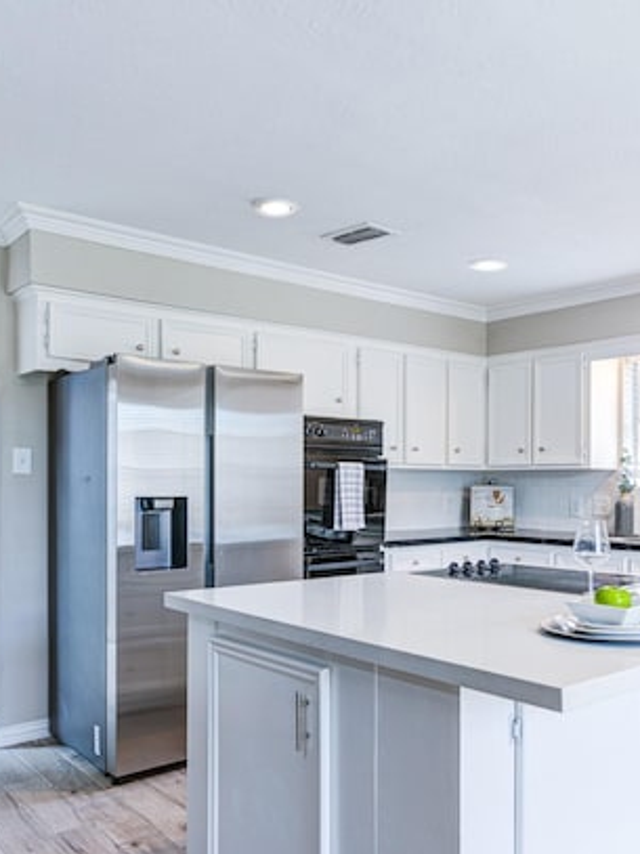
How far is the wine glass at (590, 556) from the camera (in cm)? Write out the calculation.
Edge pixels: (590, 518), (590, 593)
Physical size: about 19.0 cm
Apparent size = 593 - 518 = 75 px
Focal length: about 820 px
Distance = focal length * physical size / apparent size = 820 * 19.0 / 75 = 207.7 cm
